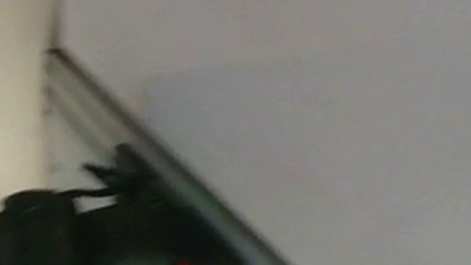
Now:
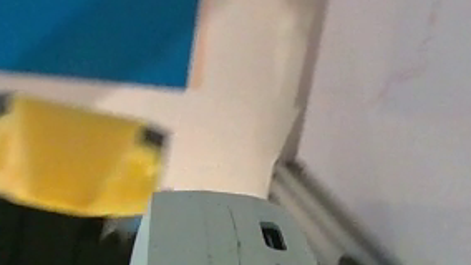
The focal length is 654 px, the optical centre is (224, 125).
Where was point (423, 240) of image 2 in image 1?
[184, 120]
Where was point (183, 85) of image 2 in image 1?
out of view
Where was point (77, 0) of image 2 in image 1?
out of view
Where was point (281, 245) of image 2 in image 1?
on the gripper
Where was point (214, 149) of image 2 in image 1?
out of view
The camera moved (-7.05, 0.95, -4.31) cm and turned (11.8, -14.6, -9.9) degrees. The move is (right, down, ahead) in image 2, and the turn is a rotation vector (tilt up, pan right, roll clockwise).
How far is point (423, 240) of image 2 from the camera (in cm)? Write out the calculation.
Match in image 1: (184, 120)
Lens distortion: small
With the camera's turn undone = (184, 120) rotated by (-11.8, 14.6, 9.9) degrees = (342, 265)
Disparity in x = 342 − 423 = -81 px
Pixels from centre = 342 − 224 = 118 px
Depth = (focal length × move right − pixels from centre × move ahead) / disparity = (654 × (-7.05) − 118 × (-4.31)) / (-81) = (-4610.7 − (-508.58)) / (-81) = -4102.12 / (-81) = 50.6 cm
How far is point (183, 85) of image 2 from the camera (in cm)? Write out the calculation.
Match in image 1: out of view, so can't triangulate
Estimated depth ≈ 74.9 cm
